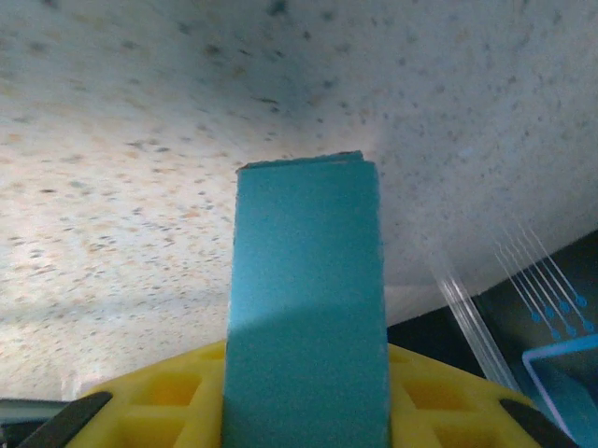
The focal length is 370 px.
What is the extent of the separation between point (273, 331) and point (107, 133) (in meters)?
0.061

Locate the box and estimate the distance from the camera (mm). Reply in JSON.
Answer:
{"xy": [306, 299], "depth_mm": 65}

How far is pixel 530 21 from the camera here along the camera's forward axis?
0.330ft

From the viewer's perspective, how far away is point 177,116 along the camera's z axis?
8.8cm

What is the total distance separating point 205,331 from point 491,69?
25.2 cm

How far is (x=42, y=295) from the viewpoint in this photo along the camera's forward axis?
0.143 meters

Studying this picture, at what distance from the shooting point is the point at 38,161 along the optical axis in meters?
0.086

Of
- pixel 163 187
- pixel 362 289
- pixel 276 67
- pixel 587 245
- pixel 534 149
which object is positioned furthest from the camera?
pixel 587 245

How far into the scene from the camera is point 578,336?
61.6 cm

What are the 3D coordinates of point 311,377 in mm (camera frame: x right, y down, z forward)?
(2, 26, 62)

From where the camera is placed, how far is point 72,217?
10.8 cm

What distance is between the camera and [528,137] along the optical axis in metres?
0.168

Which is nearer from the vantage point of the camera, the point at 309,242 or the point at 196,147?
the point at 309,242

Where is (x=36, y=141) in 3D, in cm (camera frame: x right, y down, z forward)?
(-5.9, -1.8, 8.1)

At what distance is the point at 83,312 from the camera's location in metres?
0.172

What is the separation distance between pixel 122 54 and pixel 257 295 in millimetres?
53
